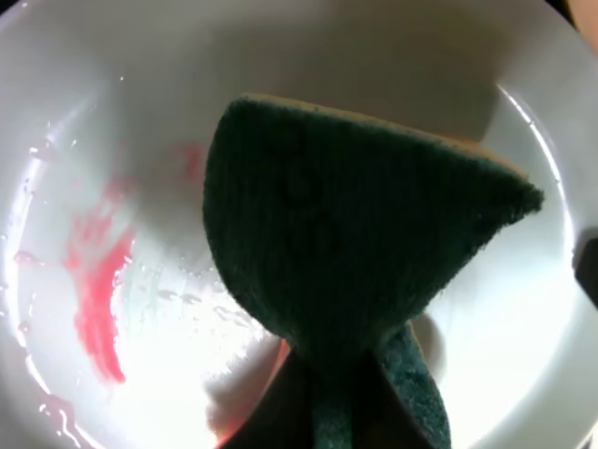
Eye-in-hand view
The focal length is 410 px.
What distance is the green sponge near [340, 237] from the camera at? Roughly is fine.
3 inches.
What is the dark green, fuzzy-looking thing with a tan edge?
A scrubbing sponge
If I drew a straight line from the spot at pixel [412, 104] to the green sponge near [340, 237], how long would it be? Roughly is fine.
2 inches.
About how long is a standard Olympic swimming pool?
50 meters
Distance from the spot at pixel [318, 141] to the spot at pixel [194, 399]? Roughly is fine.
4 inches.
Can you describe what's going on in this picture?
A dark green scrubbing sponge with a tan layer is held, pinched, over a shiny white dish. The dish is wet and has a red smear on its left side, so it looks like it is being cleaned.
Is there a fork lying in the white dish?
No
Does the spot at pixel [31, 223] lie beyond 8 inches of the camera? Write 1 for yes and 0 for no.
0
